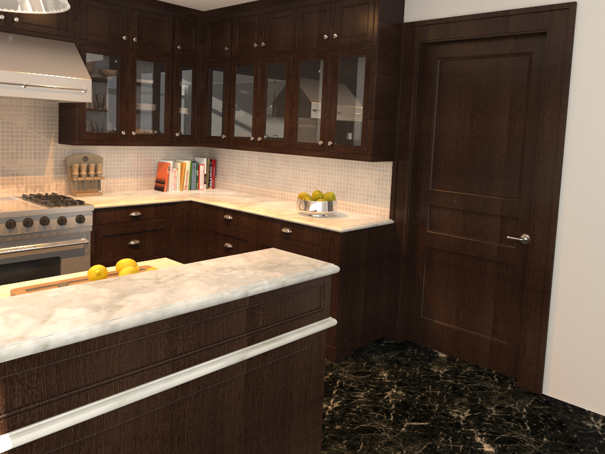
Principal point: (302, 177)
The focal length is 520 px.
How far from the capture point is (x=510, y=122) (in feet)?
11.0

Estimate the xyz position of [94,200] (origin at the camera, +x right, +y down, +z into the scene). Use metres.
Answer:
(-1.66, 0.18, 4.16)

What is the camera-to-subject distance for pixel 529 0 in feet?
10.3

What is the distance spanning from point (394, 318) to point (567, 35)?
2.23 meters

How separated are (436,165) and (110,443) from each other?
2.95 m

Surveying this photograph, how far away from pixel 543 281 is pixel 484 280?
43 centimetres

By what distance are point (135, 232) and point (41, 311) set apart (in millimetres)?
3096

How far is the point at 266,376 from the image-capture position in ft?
5.20

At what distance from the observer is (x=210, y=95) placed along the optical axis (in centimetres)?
484

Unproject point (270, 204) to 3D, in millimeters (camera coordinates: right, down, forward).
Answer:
(-262, 225, 4330)

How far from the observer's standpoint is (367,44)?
11.8ft

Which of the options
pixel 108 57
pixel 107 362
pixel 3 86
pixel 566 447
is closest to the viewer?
pixel 107 362

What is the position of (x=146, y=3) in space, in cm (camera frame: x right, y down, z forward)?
(-132, -148, 443)

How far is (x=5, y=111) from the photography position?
157 inches

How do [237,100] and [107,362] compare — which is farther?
[237,100]

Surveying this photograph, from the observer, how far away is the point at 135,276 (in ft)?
4.98

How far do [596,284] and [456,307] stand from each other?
96cm

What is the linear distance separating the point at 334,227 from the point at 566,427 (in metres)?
1.72

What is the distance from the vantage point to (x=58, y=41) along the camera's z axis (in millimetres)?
3929

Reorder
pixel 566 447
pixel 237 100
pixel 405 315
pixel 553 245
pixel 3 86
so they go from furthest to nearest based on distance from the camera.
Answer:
pixel 237 100 > pixel 405 315 > pixel 3 86 > pixel 553 245 > pixel 566 447

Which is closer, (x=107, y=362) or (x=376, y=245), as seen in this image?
(x=107, y=362)

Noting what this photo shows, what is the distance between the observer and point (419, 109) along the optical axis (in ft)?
12.3
